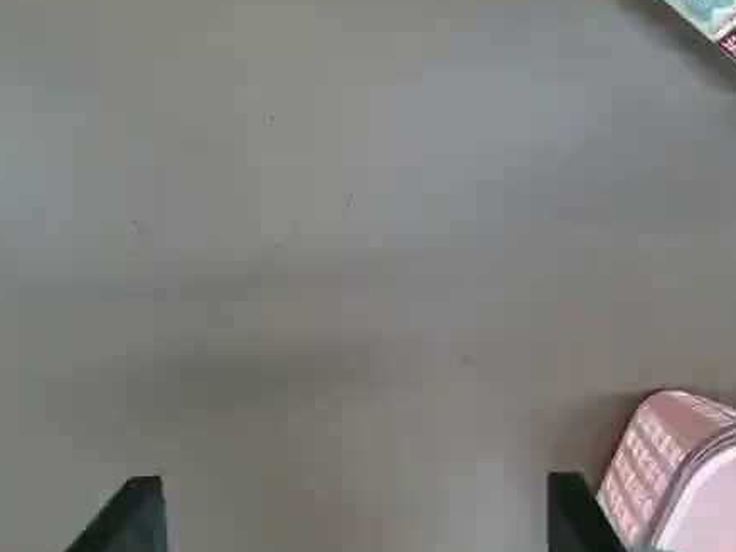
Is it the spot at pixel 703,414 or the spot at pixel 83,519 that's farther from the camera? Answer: The spot at pixel 83,519.
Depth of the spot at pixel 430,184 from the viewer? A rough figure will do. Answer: 57 centimetres.
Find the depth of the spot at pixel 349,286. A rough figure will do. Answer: 59 centimetres.
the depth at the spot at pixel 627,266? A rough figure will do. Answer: 57 centimetres.
